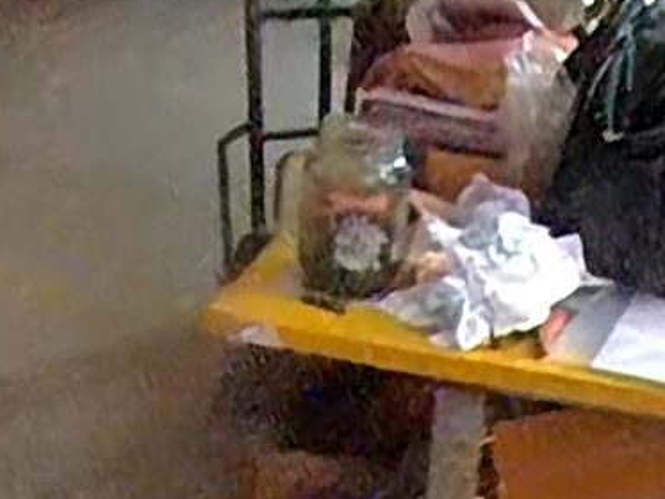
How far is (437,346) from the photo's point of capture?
87.5cm

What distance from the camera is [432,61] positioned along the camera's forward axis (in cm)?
119.8

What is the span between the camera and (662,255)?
2.957ft

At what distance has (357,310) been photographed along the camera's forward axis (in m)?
0.947

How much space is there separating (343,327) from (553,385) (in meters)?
0.171

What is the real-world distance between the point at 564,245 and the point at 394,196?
0.441ft

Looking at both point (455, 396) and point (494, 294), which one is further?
point (455, 396)

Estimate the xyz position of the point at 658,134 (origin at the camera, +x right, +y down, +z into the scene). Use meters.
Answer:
(0.241, -0.085, 0.875)

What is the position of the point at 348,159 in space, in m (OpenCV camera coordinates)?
(0.013, -0.069, 0.923)

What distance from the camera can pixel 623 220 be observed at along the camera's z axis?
911mm

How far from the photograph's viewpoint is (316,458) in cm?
118.7

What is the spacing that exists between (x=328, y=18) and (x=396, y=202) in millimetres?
1469

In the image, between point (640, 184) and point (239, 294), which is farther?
point (239, 294)

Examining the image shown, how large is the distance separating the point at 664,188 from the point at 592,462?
47.7 cm

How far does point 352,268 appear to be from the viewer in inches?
37.02

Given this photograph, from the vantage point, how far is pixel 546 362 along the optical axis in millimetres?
882

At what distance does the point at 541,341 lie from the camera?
0.890 metres

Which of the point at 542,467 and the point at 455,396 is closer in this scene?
the point at 455,396

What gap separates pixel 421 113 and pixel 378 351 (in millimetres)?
324

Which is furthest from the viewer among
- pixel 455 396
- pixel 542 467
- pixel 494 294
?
pixel 542 467

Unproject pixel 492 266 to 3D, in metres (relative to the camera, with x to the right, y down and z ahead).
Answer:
(0.119, 0.012, 0.874)

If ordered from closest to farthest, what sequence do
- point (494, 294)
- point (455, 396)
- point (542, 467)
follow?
point (494, 294) < point (455, 396) < point (542, 467)

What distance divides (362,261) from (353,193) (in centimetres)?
6.3
